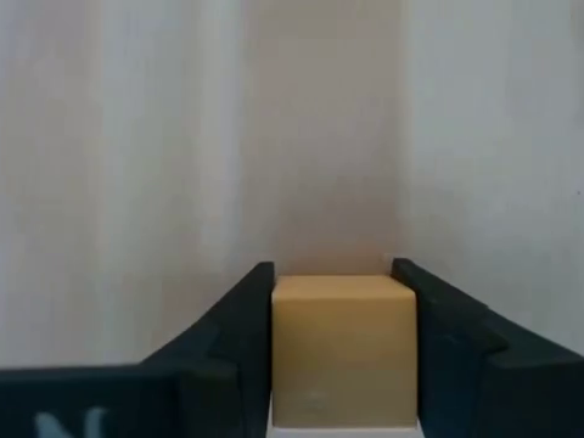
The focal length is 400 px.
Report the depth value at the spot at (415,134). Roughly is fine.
about 4 in

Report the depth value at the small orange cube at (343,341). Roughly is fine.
about 3 in

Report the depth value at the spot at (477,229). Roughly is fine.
about 4 in

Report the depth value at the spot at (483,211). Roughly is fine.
about 4 in

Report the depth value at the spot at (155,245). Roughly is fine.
about 5 in

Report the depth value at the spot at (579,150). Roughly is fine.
about 4 in

